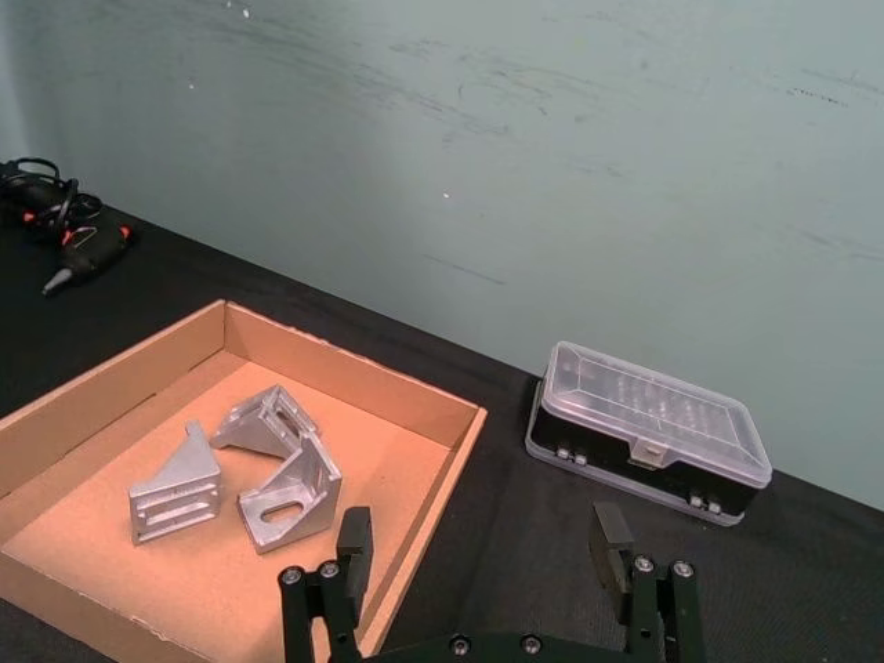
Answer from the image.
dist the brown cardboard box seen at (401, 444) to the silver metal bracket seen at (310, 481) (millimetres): 78
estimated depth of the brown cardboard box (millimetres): 359
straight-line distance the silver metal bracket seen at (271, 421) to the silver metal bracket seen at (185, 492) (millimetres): 66
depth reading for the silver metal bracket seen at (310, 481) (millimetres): 295
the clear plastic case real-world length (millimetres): 159
